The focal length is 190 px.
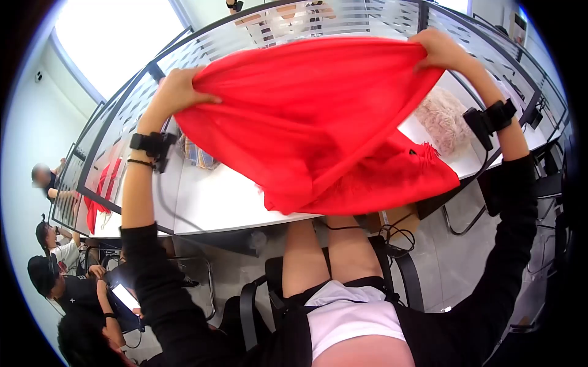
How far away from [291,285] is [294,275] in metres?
0.035

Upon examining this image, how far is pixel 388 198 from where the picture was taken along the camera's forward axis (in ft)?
1.290

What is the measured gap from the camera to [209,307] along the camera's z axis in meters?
0.943

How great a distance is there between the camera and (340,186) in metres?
0.437

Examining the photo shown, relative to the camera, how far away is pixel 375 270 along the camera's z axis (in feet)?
1.642

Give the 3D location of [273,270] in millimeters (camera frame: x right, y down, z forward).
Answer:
(-58, 319, 627)

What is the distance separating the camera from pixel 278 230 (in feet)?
3.362

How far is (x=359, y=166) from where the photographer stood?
1.456 ft

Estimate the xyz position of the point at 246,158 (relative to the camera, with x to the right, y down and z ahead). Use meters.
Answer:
(-0.079, -0.043, 0.341)

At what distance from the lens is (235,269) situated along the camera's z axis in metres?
1.180

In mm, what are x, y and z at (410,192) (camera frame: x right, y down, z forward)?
(291, 27, 384)

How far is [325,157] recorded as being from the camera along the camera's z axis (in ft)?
1.401

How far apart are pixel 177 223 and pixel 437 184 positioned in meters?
0.736

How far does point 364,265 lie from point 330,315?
31.8cm

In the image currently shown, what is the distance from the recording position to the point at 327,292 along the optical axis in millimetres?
427

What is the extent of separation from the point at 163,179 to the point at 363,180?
56.2cm

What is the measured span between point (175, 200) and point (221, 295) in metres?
0.891
